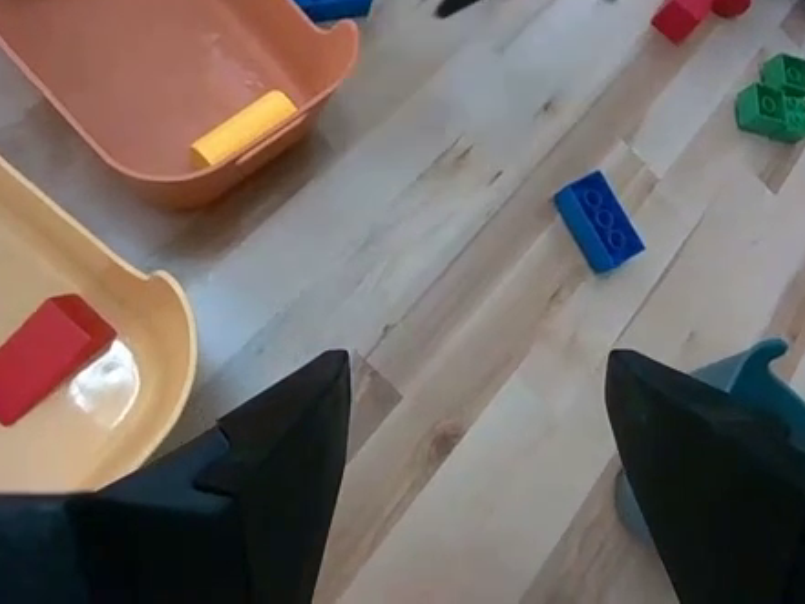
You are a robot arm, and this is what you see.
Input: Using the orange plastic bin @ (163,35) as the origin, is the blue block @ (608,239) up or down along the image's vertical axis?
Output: down
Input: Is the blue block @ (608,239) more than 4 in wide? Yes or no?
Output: no
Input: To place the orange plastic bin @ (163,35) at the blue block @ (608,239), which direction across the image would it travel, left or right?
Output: right
